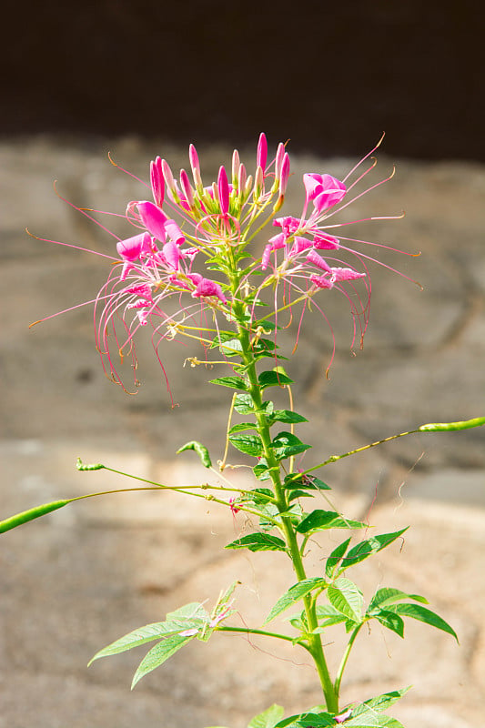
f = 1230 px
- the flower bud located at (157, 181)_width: 0.006 m
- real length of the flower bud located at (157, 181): 0.022 m
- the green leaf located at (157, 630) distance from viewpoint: 0.599 m
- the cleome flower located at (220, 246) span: 0.168 m
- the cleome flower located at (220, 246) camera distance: 0.553 m
